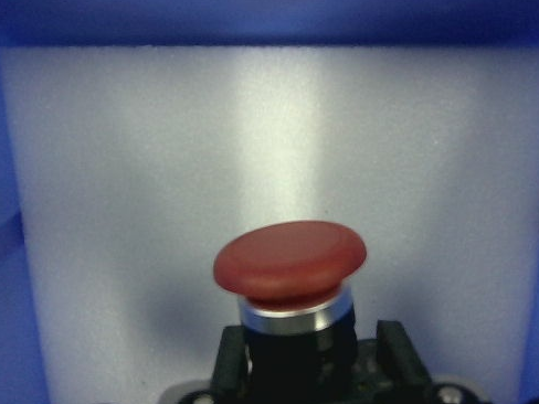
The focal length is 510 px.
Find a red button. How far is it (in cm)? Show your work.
Pixel: (292, 264)
Opposite edges: (214, 272), (364, 258)
Span in the image = √((364 - 214)² + (272 - 258)²) = 151 px
Physical span ≈ 4.1 cm
Distance from the camera = focal length × physical span / span in the image = 510 × 4.1 / 151 = 13.8 cm
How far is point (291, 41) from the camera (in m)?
0.159
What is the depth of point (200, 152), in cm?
16.5
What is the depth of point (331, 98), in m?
0.162
